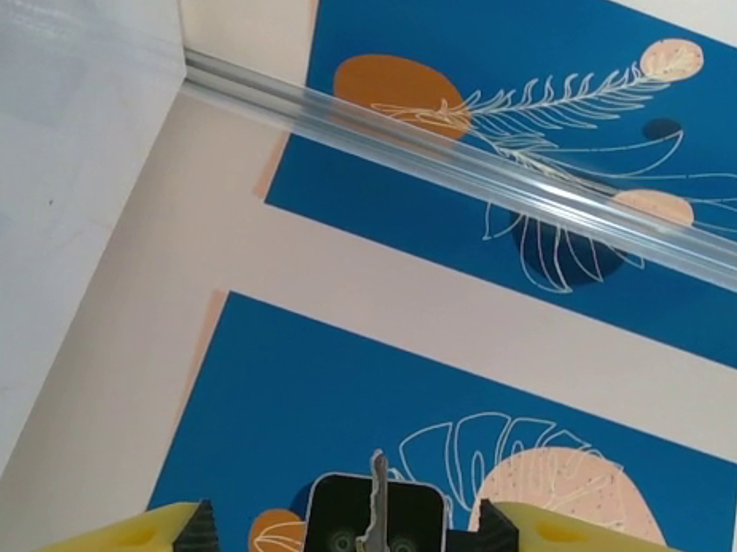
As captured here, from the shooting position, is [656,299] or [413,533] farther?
[656,299]

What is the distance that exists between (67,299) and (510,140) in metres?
0.495

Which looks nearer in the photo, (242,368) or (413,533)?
(413,533)

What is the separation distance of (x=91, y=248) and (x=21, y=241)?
145mm

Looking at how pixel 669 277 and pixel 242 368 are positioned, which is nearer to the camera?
pixel 242 368

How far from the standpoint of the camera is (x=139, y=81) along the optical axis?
0.564 metres

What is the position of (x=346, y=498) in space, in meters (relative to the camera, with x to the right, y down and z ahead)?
(-0.007, 0.069, 0.191)

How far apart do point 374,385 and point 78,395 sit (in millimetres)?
304

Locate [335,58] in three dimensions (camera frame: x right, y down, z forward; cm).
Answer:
(-3.6, -23.1, 67.1)

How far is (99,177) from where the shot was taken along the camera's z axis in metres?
0.539

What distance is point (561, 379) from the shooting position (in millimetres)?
719

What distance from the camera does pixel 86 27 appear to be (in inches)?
16.83

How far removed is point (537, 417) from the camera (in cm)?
69.9

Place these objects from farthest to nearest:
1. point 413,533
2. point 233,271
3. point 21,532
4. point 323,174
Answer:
point 323,174, point 233,271, point 21,532, point 413,533

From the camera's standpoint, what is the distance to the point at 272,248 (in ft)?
2.298

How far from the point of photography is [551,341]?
73.2cm

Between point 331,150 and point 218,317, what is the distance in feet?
0.801

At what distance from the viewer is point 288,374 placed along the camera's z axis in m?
0.660

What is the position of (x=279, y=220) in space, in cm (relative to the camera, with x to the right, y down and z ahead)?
(-10.2, -6.3, 71.3)

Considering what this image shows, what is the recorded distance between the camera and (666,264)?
31.15 inches

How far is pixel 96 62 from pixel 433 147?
405 millimetres

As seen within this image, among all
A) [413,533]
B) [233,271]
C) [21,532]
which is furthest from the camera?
[233,271]

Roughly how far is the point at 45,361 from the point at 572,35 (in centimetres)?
54.8
